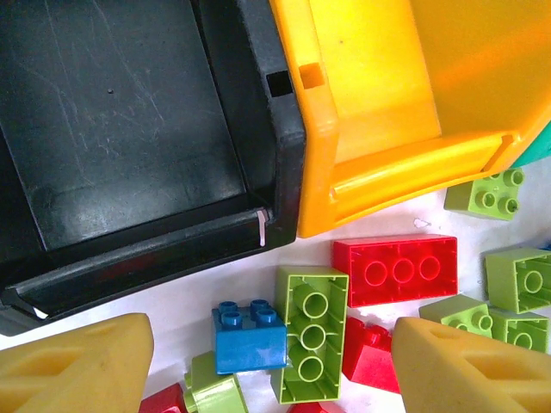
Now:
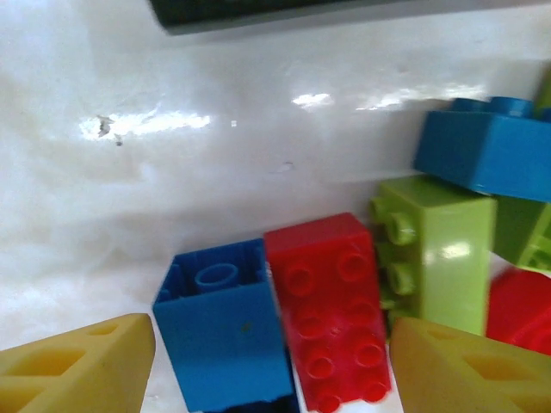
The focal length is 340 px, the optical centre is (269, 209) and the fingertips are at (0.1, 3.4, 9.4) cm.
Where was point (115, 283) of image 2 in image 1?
out of view
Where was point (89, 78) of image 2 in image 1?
out of view
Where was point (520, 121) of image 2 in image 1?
[232, 333]
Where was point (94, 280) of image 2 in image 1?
out of view
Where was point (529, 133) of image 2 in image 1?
[244, 337]
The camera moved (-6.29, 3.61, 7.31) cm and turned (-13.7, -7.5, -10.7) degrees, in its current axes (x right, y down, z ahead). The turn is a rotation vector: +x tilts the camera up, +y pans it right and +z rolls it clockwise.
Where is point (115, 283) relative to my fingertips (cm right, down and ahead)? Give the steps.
Match in image 1: out of view, so can't triangulate
Estimated depth ≈ 11.9 cm
Right of the camera = (x - centre x) × depth / focal length = (115 - 269) × 11.9 / 340 = -5.4 cm
Down from the camera = (y - centre y) × depth / focal length = (283 - 209) × 11.9 / 340 = 2.6 cm
Offset = (right, down, depth) - fingertips = (-5.4, 2.6, 11.9) - (0.1, 3.4, 9.4) = (-5.5, -0.8, 2.5) cm
Would the fingertips close on that exact spot? no
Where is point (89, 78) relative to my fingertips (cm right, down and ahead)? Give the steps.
Match in image 1: out of view, so can't triangulate
Estimated depth ≈ 9.9 cm
Right of the camera = (x - centre x) × depth / focal length = (89 - 269) × 9.9 / 340 = -5.2 cm
Down from the camera = (y - centre y) × depth / focal length = (78 - 209) × 9.9 / 340 = -3.8 cm
Offset = (right, down, depth) - fingertips = (-5.2, -3.8, 9.9) - (0.1, 3.4, 9.4) = (-5.3, -7.2, 0.5) cm
Would the fingertips close on that exact spot? no
